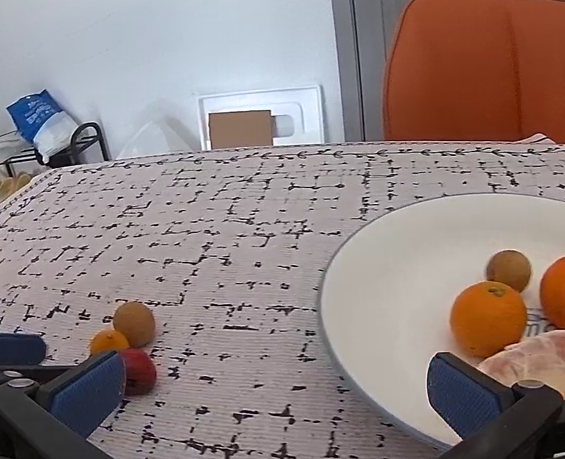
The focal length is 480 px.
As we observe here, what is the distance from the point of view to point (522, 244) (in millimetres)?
272

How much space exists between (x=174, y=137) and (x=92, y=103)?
46.0 centimetres

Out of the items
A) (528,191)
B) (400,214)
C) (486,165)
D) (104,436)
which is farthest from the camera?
(486,165)

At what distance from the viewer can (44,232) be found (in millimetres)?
416

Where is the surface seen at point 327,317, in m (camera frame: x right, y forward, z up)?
(0.020, 0.210, -0.039)

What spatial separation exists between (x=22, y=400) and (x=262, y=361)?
0.177 metres

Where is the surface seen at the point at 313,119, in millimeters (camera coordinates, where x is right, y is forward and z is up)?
(113, 1704, 400)

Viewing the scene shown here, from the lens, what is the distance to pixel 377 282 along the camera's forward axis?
0.255 meters

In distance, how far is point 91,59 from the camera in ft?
5.774

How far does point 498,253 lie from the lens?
9.99 inches

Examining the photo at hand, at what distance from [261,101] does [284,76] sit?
0.416 feet

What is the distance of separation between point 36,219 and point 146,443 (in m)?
0.331

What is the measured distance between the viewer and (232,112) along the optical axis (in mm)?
1728

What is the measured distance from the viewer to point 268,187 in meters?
0.426

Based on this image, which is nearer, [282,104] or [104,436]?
[104,436]

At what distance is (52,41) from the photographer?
1736 mm

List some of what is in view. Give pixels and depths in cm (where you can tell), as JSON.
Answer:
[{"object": "small brown fruit", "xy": [508, 271]}, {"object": "white plate", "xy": [388, 265], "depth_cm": 26.6}]

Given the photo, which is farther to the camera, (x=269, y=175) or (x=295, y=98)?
(x=295, y=98)
